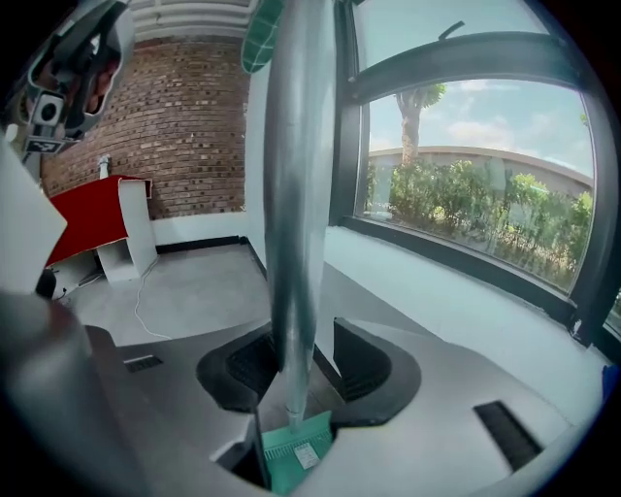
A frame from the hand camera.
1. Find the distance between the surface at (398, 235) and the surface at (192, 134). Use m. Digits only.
1.833
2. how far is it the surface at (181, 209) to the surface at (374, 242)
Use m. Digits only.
1.682
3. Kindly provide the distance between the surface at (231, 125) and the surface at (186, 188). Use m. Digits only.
0.772
